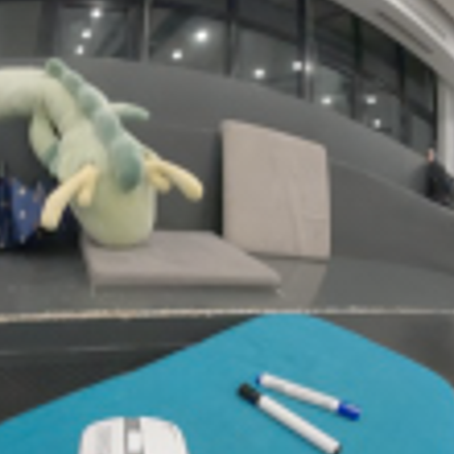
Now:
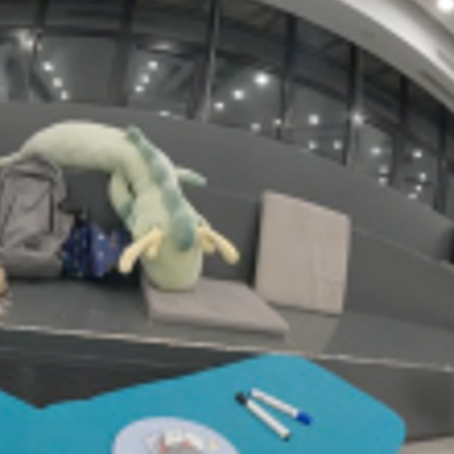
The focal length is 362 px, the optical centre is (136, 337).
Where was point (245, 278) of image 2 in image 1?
[212, 227]
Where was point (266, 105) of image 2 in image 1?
[210, 51]
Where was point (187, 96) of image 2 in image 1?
[124, 51]
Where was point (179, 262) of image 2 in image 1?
[124, 206]
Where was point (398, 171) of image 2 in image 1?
[358, 113]
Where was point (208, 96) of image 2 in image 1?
[146, 44]
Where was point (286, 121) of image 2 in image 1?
[233, 72]
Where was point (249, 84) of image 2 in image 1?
[191, 35]
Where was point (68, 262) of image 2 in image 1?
out of view
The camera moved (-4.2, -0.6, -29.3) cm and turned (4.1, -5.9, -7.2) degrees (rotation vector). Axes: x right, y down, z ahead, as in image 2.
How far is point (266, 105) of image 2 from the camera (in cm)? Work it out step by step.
In image 1: (210, 51)
Lens distortion: too large to triangulate
Depth by eye ~ 241.0 cm
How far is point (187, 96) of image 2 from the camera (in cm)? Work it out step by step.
In image 1: (124, 51)
Lens distortion: too large to triangulate
Depth by eye ~ 241.1 cm
